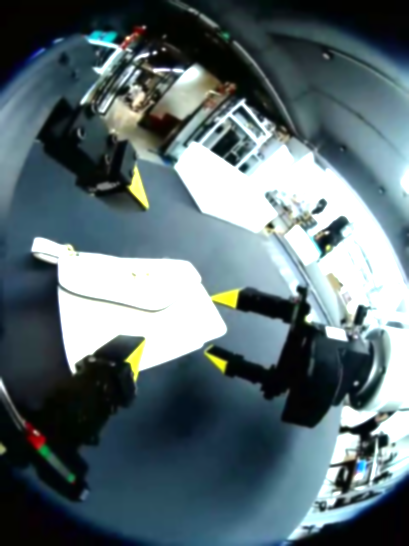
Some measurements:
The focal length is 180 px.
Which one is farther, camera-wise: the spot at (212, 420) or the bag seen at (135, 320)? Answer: spot at (212, 420)
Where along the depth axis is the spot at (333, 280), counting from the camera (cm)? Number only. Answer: 397.0
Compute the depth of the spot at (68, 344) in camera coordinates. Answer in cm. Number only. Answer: 11.2
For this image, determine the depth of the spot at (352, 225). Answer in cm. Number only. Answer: 118.2
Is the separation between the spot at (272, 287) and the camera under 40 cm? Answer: nope
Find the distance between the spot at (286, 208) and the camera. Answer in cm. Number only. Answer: 503.3
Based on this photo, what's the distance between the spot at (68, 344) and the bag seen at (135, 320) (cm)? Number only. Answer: 7.6
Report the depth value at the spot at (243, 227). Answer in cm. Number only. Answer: 76.6
